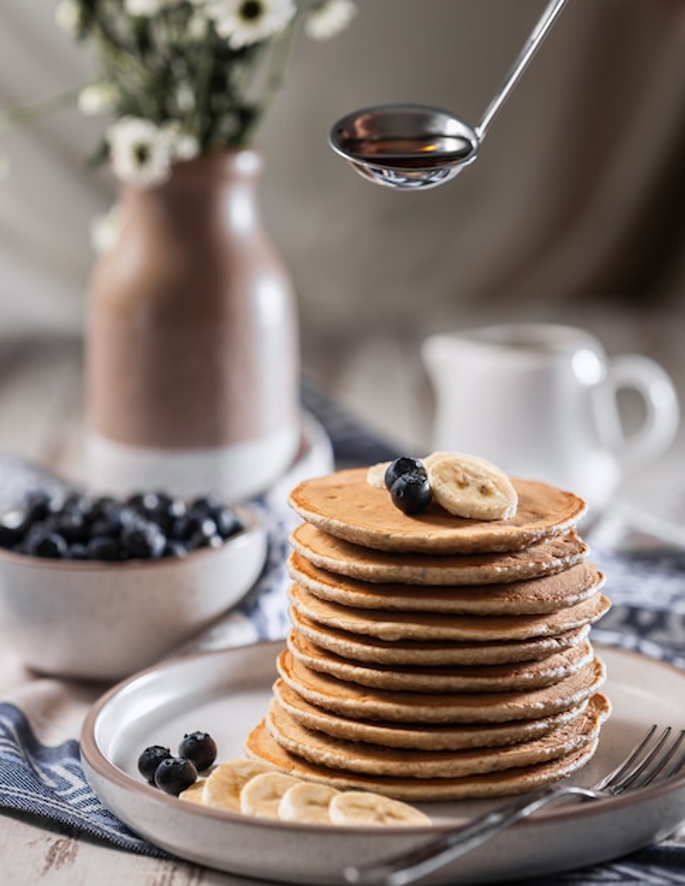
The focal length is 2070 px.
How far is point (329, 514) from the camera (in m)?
0.69
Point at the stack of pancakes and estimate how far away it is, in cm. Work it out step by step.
Position in the image: (436, 646)
Endpoints: (278, 660), (586, 634)
Size in pixels = √((586 - 278)² + (660 - 634)²) = 309 px
Physical size ≈ 10.2 cm
Depth = focal length × physical size / size in pixels = 2070 × 10.2 / 309 = 68.3 cm
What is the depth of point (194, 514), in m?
0.88
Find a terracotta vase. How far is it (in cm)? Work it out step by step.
Position in the image: (193, 340)
Endpoints: (184, 493), (201, 159)
Size in pixels = √((201 - 184)² + (493 - 159)²) = 334 px
Physical size ≈ 16.3 cm
Depth = focal length × physical size / size in pixels = 2070 × 16.3 / 334 = 101.0 cm
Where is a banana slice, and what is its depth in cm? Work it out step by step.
Position in the image: (372, 810)
Endpoints: (329, 806), (429, 818)
Size in pixels = √((429 - 329)² + (818 - 806)²) = 101 px
Physical size ≈ 3.2 cm
Depth = focal length × physical size / size in pixels = 2070 × 3.2 / 101 = 65.6 cm
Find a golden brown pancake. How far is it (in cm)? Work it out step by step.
Position in the image: (418, 786)
Endpoints: (245, 752), (585, 763)
Size in pixels = √((585 - 245)² + (763 - 752)²) = 340 px
Physical size ≈ 11.1 cm
Depth = focal length × physical size / size in pixels = 2070 × 11.1 / 340 = 67.6 cm
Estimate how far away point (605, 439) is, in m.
1.07
